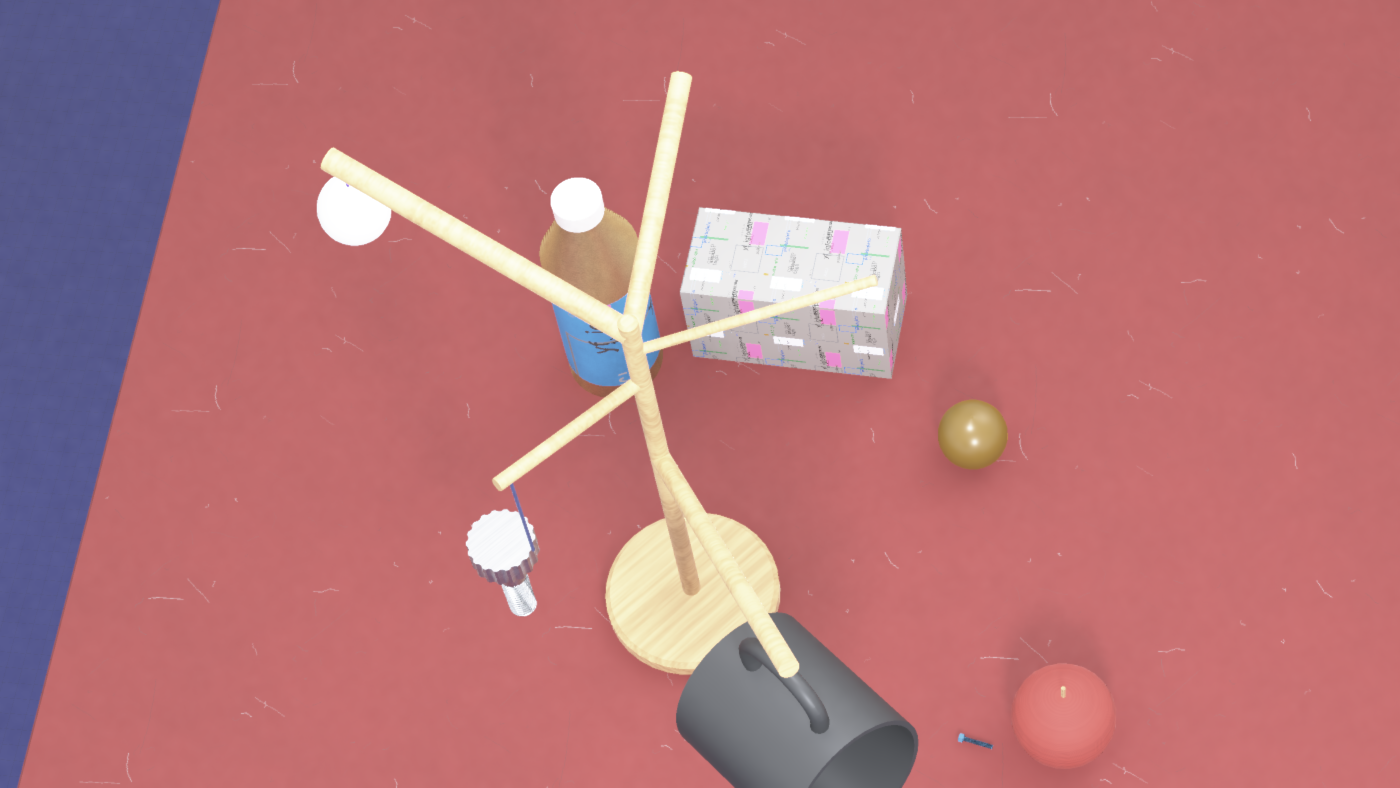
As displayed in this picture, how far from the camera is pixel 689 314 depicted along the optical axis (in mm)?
1907

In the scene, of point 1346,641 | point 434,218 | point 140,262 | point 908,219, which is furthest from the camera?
point 140,262

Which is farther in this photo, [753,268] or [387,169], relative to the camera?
[387,169]

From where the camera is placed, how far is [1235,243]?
1.952 metres

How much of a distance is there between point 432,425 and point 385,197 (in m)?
0.358

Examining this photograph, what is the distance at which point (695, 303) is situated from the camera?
1.894m

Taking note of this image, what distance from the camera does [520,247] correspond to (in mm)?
2009

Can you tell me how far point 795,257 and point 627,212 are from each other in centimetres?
16.8

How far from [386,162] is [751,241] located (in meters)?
0.295

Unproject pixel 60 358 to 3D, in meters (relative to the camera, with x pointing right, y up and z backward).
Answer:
(-0.627, 0.035, -3.015)

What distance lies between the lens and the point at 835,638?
1.842 meters

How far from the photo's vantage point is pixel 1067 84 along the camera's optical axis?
2028mm

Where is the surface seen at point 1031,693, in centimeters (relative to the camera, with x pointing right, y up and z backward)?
(18.9, -17.1, -175.5)

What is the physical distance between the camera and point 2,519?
9.610 ft

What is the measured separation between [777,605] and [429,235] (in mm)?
366

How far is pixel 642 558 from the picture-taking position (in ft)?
6.127

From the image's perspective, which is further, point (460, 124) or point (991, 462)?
point (460, 124)
